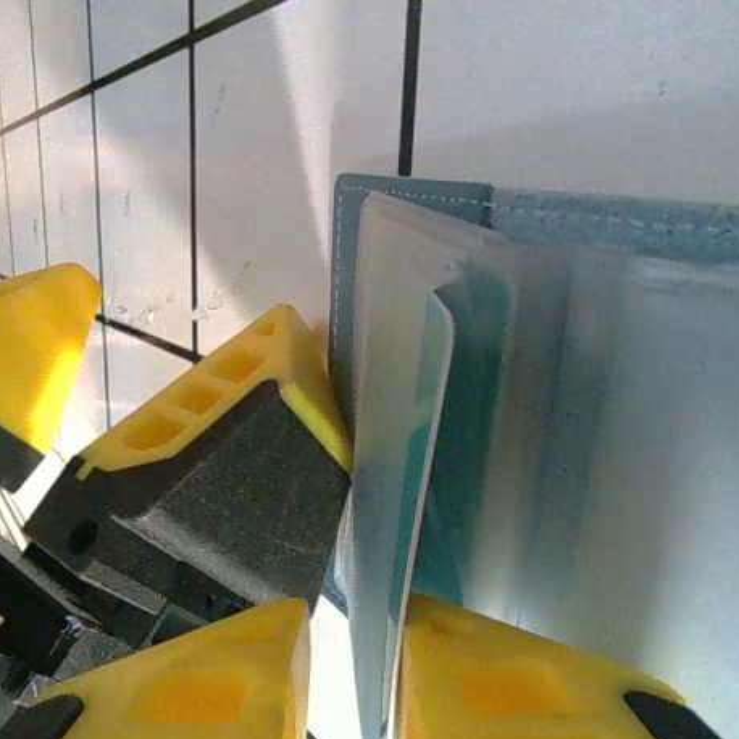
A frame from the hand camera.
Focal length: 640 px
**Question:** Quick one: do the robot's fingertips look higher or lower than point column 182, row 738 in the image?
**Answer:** higher

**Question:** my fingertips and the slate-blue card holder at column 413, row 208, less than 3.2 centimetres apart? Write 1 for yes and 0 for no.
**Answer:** 0

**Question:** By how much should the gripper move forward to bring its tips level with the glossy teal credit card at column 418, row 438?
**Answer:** 0.9 centimetres

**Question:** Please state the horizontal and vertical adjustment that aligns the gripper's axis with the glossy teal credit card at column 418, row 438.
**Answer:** right 1.0 centimetres, up 2.7 centimetres

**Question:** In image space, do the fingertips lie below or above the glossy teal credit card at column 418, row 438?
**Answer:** below

